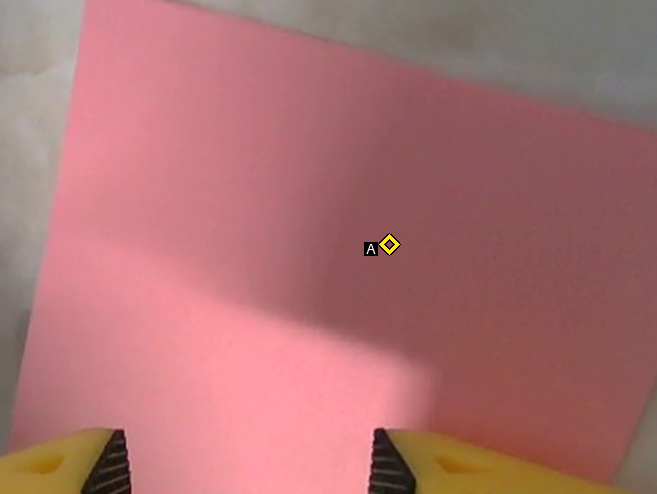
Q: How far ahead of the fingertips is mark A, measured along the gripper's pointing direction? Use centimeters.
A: about 1.4 cm
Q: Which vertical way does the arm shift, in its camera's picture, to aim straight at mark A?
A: up
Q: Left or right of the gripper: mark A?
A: right
